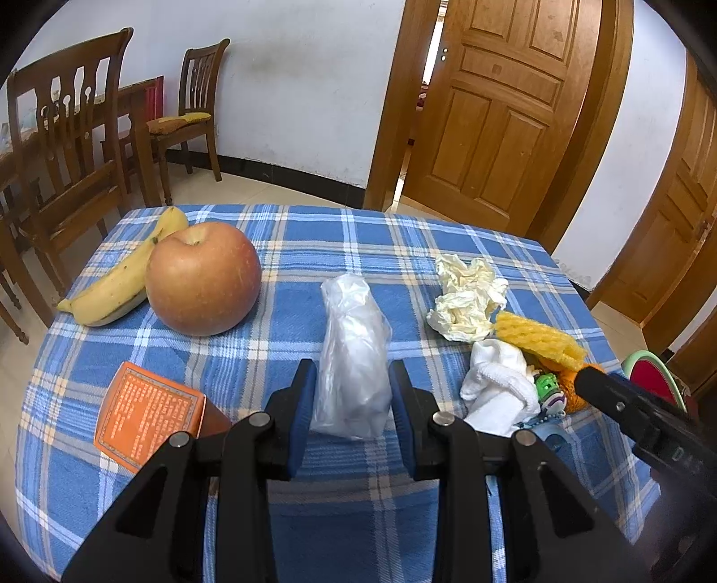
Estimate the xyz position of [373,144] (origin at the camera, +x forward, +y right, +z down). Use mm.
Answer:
(1151, 86, -711)

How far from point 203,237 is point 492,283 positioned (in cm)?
18.9

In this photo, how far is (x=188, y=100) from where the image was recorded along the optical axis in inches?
44.94

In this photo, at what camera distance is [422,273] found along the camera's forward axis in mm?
236

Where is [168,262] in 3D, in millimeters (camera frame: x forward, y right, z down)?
(118, -96, -18)

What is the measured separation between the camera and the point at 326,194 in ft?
4.681

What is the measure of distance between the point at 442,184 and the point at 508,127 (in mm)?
525

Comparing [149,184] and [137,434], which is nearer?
[137,434]

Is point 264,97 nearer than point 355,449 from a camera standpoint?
No

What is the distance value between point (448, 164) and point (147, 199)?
1.541m

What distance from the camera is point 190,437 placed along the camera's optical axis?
2.51 inches

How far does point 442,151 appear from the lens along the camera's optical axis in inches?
52.38

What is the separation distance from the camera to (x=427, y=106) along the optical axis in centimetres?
121.6

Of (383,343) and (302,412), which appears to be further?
(383,343)

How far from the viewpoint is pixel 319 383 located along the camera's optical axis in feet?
0.362

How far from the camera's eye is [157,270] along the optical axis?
0.380 ft

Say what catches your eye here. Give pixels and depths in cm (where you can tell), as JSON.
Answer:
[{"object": "orange box", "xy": [146, 414], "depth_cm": 7.8}, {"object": "banana", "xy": [117, 278]}, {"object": "crumpled clear plastic bag", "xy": [353, 358]}, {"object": "blue checked tablecloth", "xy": [358, 502], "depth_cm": 10.7}, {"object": "apple", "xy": [204, 278], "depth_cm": 12.5}, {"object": "crumpled cream paper", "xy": [466, 298], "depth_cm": 16.5}]

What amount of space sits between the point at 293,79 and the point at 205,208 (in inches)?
49.72
